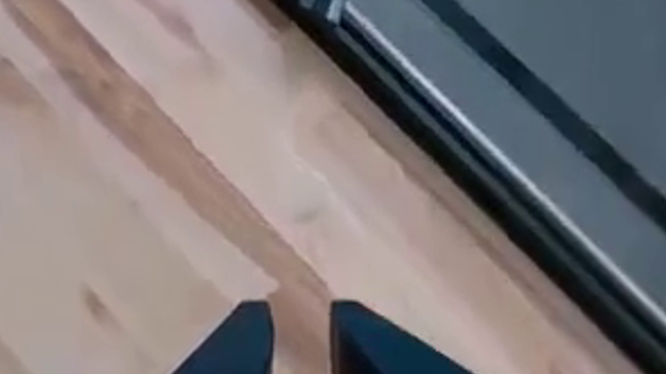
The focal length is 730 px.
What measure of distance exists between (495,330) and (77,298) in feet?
0.73

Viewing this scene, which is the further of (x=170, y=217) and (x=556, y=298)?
(x=556, y=298)

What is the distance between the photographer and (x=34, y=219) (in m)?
0.35

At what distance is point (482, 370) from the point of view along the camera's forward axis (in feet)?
1.30

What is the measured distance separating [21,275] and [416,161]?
0.752ft

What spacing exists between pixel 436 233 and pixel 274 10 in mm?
167

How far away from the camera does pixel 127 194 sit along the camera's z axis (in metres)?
0.37

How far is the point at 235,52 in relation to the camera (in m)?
0.43

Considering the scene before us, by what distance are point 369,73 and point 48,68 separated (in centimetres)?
18.3

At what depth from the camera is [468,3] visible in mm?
1538

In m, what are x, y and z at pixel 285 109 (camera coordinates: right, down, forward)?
(-0.029, -0.045, 0.426)

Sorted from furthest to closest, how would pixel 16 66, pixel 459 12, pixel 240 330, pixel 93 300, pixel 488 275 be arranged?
pixel 459 12 > pixel 488 275 > pixel 16 66 > pixel 93 300 > pixel 240 330

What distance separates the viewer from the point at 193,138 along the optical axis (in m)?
0.40

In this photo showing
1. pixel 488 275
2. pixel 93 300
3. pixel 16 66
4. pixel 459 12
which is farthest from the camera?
pixel 459 12

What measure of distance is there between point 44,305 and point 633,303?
1.035 feet

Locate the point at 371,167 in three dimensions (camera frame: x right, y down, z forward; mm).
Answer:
(20, -11, 428)

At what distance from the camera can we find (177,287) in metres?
0.36

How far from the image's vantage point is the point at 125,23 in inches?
16.41

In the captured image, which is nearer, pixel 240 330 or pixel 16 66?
pixel 240 330

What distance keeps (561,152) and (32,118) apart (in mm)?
1219

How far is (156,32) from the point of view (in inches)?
16.55

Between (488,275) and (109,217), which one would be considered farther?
(488,275)

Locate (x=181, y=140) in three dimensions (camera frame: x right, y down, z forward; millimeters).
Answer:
(-83, -25, 396)
